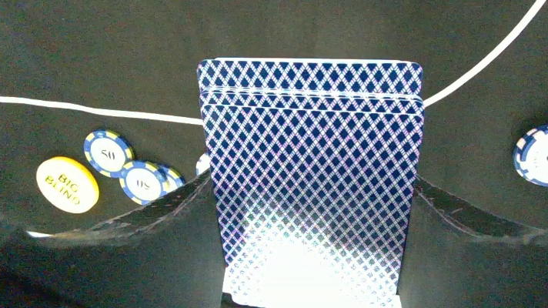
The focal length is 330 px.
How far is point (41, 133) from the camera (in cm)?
25.6
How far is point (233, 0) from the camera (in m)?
0.196
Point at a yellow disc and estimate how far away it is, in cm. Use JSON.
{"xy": [66, 181], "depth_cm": 26.4}
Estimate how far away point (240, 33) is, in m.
0.203
